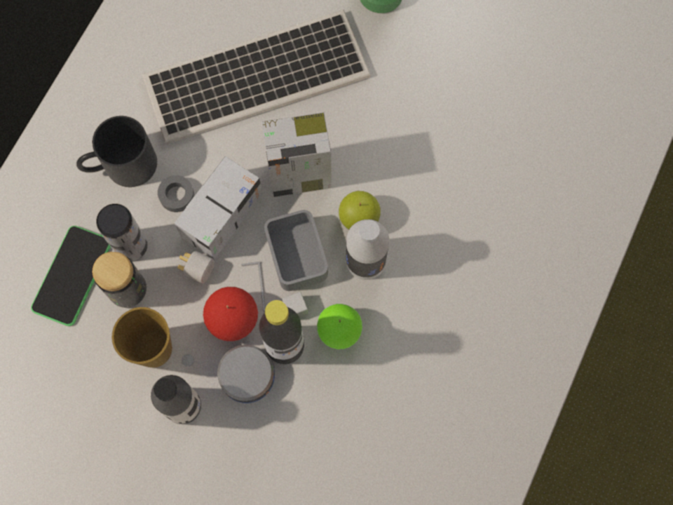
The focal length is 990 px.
How far do you reckon the bottle at (282,332) is from the box at (298,153) in m? Number only.
=> 0.27
For the log: distance between the can at (121,231) and the spot at pixel (258,43) in m? Number only.
=> 0.43
In this picture, how far from the camera is the box at (298,153) in m? Number only.
=> 1.45
Is the separation between the can at (121,231) and the camera under 2.7 m? Yes or no?
=> yes
Depth of the bottle at (282,332) from the viewer in m? Number only.
=> 1.35
camera to the spot at pixel (240,184) distance pls
Use m. Number only.
=> 1.52
Based on this photo, what's the distance between the spot at pixel (25,406) and the spot at pixel (335,301) in m? Number only.
=> 0.50
How far is the spot at pixel (214,304) to the spot at pixel (240,184) in m? Number only.
=> 0.19
